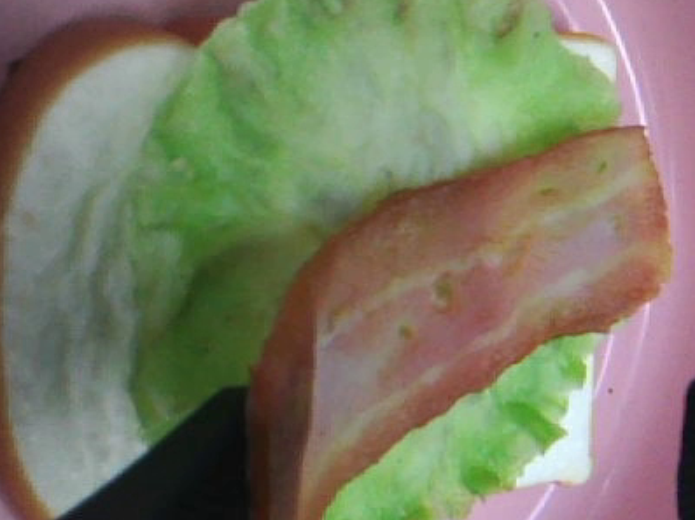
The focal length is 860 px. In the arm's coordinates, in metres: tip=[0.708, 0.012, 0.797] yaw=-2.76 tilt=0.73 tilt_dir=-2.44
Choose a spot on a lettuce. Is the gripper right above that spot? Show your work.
Lettuce: pixel (354, 98)
Going straight down, the gripper lands at: (341, 381)
Gap right in the image ≈ 0.010 m
Gap up in the image ≈ 0.047 m
Image right, in the arm's axes = (cos(yaw), sin(yaw)) = (cos(-2.76), sin(-2.76)) = (-0.928, -0.372)
Image up, in the arm's axes = (-sin(yaw), cos(yaw)) = (0.372, -0.928)
Move = gap right × image right + gap up × image up = 0.010 × (-0.928, -0.372) + 0.047 × (0.372, -0.928) = (0.008, -0.047) m
New position = tip + move = (0.708, 0.012) + (0.008, -0.047) = (0.716, -0.035) m
Length of the move = √(0.008² + (-0.047)²) = 0.048 m
Lined up (within 0.02 m)? 0.048 ≥ 0.02, so no
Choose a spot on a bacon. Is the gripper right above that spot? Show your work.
Bacon: pixel (459, 298)
Going straight down, the gripper lands at: (341, 381)
Gap right in the image ≈ 0.027 m
Gap up in the image ≈ 0.009 m
Image right, in the arm's axes = (cos(yaw), sin(yaw)) = (cos(-2.76), sin(-2.76)) = (-0.928, -0.372)
Image up, in the arm's axes = (-sin(yaw), cos(yaw)) = (0.372, -0.928)
Move = gap right × image right + gap up × image up = 0.027 × (-0.928, -0.372) + 0.009 × (0.372, -0.928) = (-0.022, -0.018) m
New position = tip + move = (0.708, 0.012) + (-0.022, -0.018) = (0.686, -0.006) m
Length of the move = √((-0.022)² + (-0.018)²) = 0.028 m
Lined up (within 0.02 m)? 0.028 ≥ 0.02, so no
